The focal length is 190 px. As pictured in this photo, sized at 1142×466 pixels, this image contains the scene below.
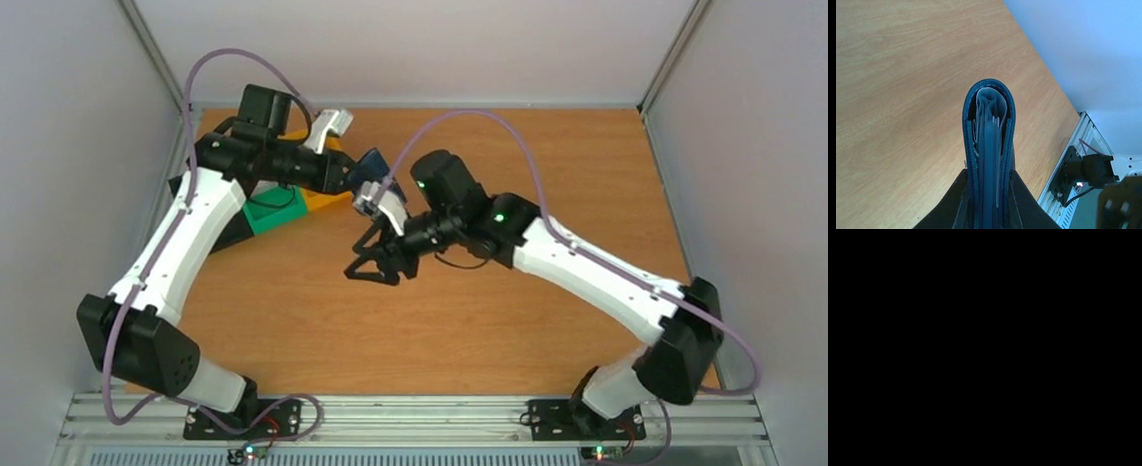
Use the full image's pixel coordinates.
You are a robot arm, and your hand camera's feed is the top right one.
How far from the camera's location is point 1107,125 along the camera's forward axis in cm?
75.1

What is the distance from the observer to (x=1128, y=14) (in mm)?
532

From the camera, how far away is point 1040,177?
0.522m

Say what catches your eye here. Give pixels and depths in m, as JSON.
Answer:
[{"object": "card holder", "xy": [989, 143], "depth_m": 0.072}]

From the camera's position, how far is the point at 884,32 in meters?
0.398

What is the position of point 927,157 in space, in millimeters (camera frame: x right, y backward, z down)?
(-119, -367, 87)

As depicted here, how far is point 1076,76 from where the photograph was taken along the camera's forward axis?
708 mm

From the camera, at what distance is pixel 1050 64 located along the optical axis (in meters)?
0.740

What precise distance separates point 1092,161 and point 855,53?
23.45 inches

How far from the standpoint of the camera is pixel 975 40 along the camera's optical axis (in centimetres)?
54.8

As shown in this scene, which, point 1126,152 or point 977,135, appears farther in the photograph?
point 1126,152

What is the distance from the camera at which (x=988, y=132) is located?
7.2cm

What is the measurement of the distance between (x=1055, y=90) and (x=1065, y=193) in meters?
0.361

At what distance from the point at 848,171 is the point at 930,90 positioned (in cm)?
21.0

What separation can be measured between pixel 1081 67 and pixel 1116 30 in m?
0.153

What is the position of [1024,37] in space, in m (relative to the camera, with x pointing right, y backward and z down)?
(0.139, -0.699, -0.283)

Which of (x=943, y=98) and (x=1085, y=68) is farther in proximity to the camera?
(x=1085, y=68)

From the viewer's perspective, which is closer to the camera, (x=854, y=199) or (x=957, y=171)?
(x=854, y=199)
